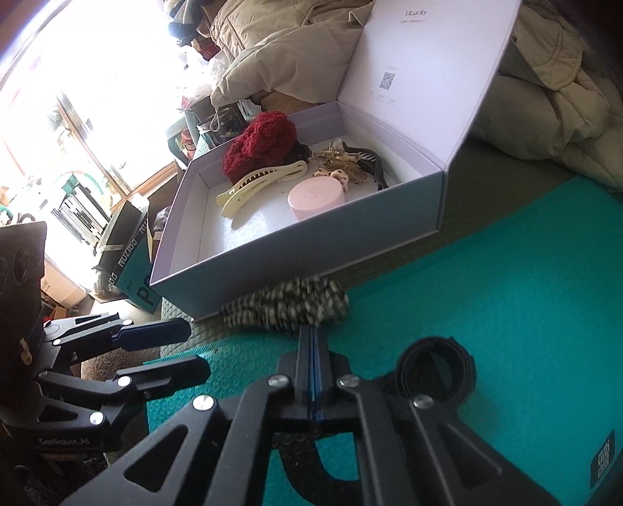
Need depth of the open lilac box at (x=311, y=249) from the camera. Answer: ~158 mm
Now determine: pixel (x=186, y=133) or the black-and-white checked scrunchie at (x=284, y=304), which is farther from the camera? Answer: Pixel (x=186, y=133)
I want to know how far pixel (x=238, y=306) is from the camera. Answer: ~169 mm
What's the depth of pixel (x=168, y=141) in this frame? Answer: ~1067 mm
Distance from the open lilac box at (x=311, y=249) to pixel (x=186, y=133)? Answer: ~1324 mm
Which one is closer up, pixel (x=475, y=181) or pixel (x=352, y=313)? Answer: Pixel (x=352, y=313)
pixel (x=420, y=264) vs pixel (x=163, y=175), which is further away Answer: Pixel (x=163, y=175)
